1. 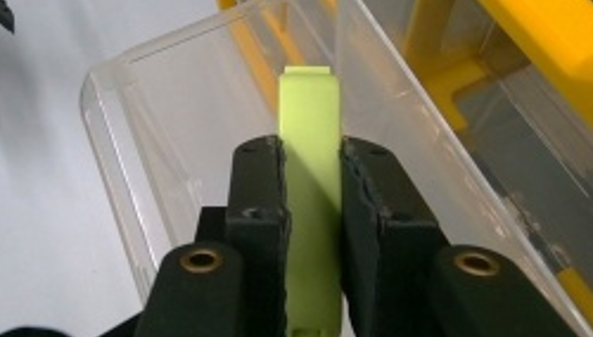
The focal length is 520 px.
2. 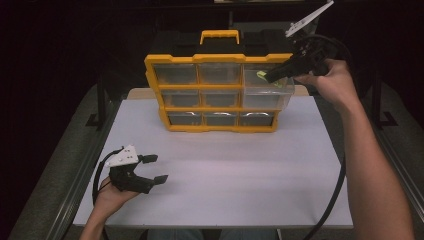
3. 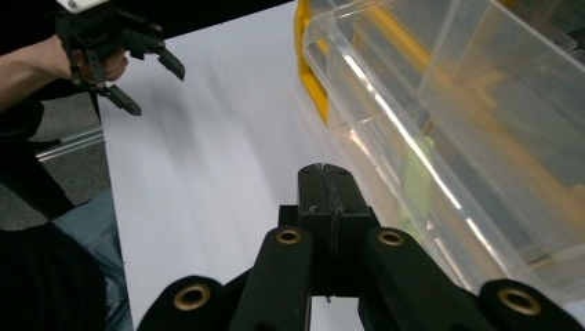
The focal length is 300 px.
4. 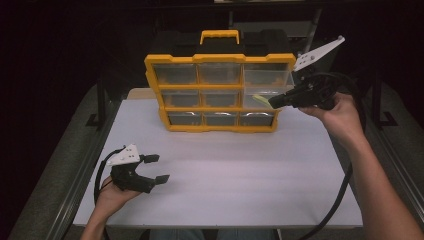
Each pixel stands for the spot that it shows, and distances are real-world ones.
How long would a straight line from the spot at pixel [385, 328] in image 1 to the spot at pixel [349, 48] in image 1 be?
Best guess: 9.7 cm.

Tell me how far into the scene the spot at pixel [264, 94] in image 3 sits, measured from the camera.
The spot at pixel [264, 94] in image 3 sits about 50.4 cm away.

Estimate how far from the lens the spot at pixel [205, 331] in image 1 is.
Maybe 5.6 cm.

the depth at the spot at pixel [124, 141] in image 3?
Depth: 46.4 cm.

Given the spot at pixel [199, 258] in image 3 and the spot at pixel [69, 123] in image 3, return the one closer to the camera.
Should be the spot at pixel [199, 258] in image 3.

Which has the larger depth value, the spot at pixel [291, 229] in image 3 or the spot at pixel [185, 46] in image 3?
The spot at pixel [185, 46] in image 3 sits farther back.

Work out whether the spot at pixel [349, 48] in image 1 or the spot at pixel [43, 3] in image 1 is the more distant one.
My answer is the spot at pixel [43, 3] in image 1.

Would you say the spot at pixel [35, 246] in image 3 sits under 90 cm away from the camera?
Yes.

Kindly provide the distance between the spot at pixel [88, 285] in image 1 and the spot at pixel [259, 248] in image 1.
They're about 36.9 cm apart.

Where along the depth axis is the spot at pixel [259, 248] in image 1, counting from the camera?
Close to 7.4 cm.

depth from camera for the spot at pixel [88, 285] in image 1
Roughly 39.8 cm.

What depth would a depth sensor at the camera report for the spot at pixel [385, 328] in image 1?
Estimated at 7.6 cm.

